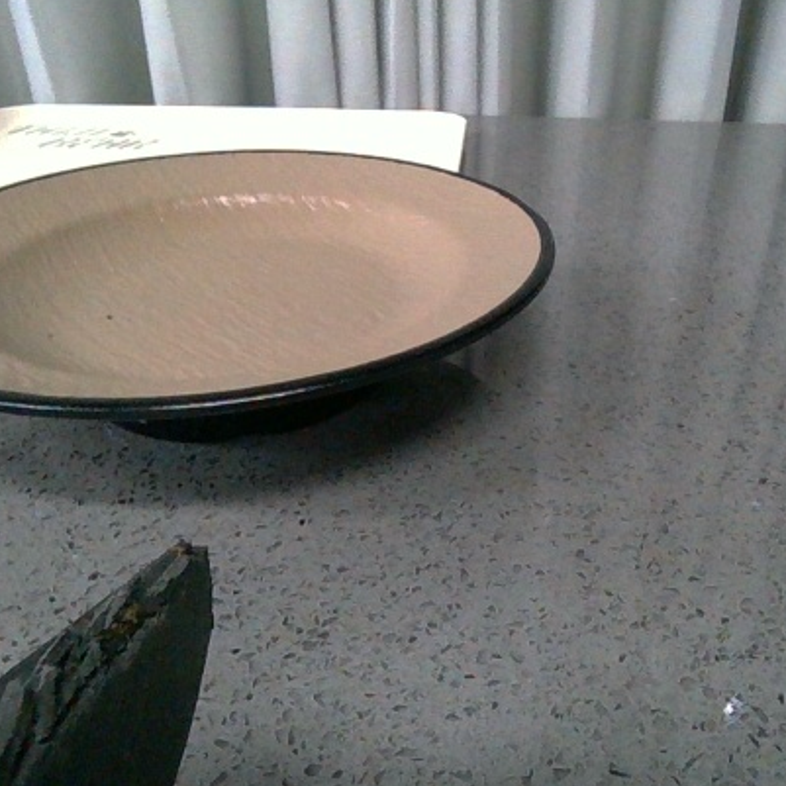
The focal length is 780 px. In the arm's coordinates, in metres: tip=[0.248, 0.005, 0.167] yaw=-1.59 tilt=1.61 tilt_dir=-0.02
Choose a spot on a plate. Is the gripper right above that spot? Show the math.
Plate: pixel (208, 281)
Where the gripper would land: below the picture
Error right in the picture: about -0.105 m
Error up in the picture: about 0.218 m
Picture right, in the arm's axes = (cos(yaw), sin(yaw)) = (cos(-1.59), sin(-1.59)) = (-0.019, -1.000)
Picture up, in the arm's axes = (-sin(yaw), cos(yaw)) = (1.000, -0.019)
Move = error right * picture right + error up * picture up = -0.105 * (-0.019, -1.000) + 0.218 * (1.000, -0.019) = (0.220, 0.101) m
Target = tip + move = (0.248, 0.005) + (0.220, 0.101) = (0.468, 0.106) m
Length of the move = sqrt(0.220^2 + 0.101^2) = 0.242 m
Lined up (within 0.02 m)? 0.242 >= 0.02, so no
